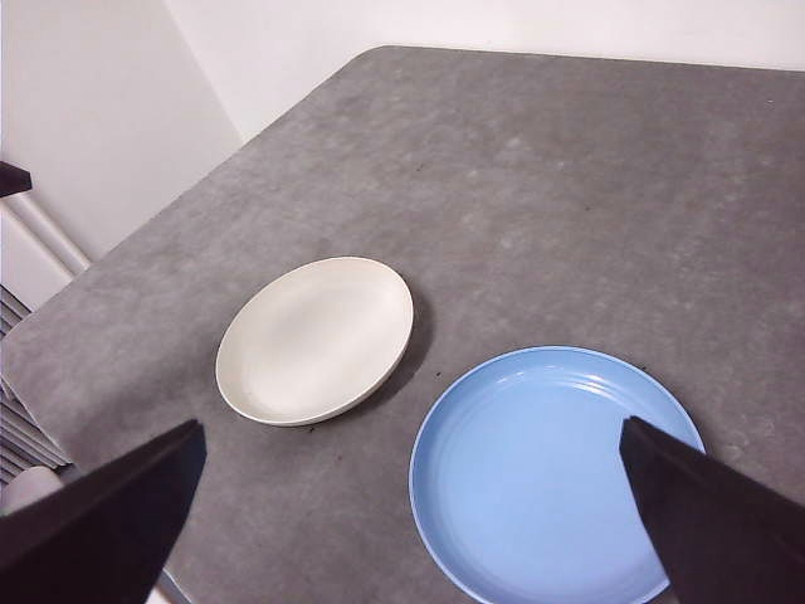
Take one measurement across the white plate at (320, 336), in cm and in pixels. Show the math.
Actual size ~ 19.7 cm
Edges: (225, 398), (406, 285)
Apparent size = sqrt((406 - 225)**2 + (398 - 285)**2) = 213 px
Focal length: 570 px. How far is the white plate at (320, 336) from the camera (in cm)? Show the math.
Distance = focal length * actual size / apparent size = 570 * 19.7 / 213 = 52.7 cm
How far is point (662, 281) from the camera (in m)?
0.498
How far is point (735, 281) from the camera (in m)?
0.477
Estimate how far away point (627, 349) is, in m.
0.464
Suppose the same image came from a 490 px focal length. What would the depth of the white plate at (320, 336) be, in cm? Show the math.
Distance = focal length * actual size / apparent size = 490 * 19.7 / 213 = 45.3 cm
